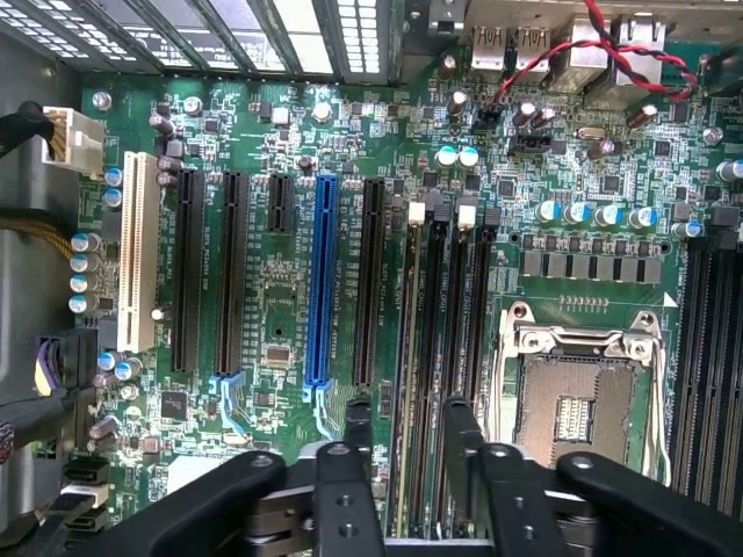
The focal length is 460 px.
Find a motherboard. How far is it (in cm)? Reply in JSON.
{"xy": [303, 248], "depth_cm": 20.6}
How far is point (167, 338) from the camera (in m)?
0.209
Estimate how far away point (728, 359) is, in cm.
20.0
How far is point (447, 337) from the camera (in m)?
0.202
